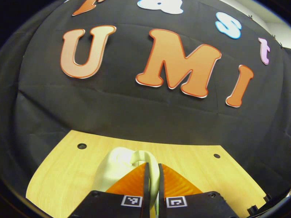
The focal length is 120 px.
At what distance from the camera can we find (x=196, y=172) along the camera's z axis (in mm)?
498

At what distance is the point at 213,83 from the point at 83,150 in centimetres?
84.5

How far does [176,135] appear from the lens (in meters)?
0.706

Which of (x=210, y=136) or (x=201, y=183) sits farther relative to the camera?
(x=210, y=136)

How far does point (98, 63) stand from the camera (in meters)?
0.490

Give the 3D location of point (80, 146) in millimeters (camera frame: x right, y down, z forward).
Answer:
(-381, 239, 569)

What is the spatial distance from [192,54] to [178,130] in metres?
0.505

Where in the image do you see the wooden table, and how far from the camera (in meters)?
(67, 171), 0.364 meters

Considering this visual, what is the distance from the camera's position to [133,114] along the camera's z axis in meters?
0.634

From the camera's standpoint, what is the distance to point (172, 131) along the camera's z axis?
69.3cm

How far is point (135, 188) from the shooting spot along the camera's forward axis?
79 mm

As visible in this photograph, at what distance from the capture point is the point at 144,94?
1.916 feet

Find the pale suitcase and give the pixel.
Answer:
(111, 171)

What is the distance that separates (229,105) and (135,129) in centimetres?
63.4

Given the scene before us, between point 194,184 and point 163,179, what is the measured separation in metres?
0.503

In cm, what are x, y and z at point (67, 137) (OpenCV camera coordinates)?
(-50.9, 19.7, 61.1)

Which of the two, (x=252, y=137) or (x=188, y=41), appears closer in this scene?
(x=188, y=41)

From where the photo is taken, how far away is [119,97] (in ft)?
1.920
